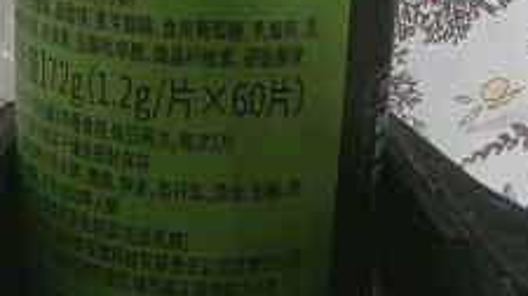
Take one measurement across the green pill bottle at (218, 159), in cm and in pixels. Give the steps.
Real span: about 4.3 cm
Edges: (22, 159), (378, 159)
Apparent span = 378 - 22 = 356 px
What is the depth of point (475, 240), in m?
0.09
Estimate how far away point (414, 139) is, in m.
0.12
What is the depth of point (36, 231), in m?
0.11
